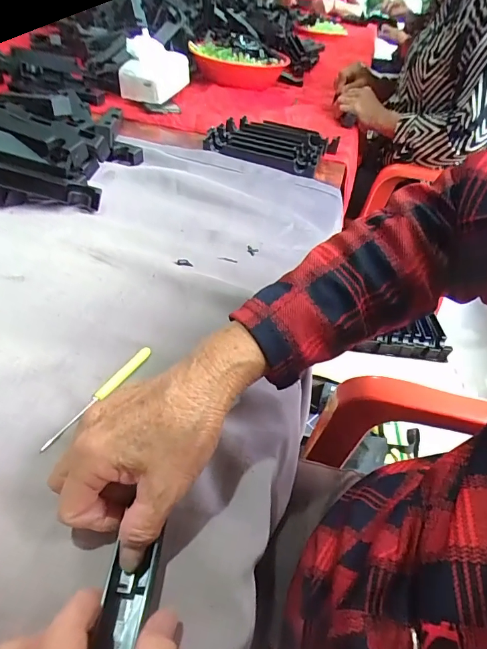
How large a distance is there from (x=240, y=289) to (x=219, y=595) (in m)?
0.28

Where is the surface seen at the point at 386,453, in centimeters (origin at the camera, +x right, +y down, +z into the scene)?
(28.1, 25.3, 77.6)

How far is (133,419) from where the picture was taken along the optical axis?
0.23m

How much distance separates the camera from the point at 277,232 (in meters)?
0.54

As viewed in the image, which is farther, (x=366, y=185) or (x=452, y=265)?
(x=366, y=185)

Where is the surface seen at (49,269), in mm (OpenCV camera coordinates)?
(-211, -60, 431)

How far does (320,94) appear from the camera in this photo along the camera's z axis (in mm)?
1130

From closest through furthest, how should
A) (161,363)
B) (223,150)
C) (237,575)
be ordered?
1. (237,575)
2. (161,363)
3. (223,150)

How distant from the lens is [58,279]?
0.42 m

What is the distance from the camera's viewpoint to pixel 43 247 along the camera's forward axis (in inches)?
17.98

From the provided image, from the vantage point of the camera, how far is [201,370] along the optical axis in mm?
234

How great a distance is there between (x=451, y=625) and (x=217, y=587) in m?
0.13

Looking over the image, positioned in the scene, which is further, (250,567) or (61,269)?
(61,269)

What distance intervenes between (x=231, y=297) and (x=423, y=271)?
205 mm

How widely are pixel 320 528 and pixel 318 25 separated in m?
2.12

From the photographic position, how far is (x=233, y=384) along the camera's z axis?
0.766 ft

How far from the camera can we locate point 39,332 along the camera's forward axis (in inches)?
14.44

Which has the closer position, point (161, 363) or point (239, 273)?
point (161, 363)

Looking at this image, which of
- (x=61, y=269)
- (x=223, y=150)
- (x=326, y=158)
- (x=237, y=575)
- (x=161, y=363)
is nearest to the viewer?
(x=237, y=575)

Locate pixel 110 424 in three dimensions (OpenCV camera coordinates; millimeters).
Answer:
(-76, 57, 225)

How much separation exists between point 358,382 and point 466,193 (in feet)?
0.74

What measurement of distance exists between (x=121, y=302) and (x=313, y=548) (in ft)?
0.97

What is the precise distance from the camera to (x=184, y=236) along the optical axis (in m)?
0.51
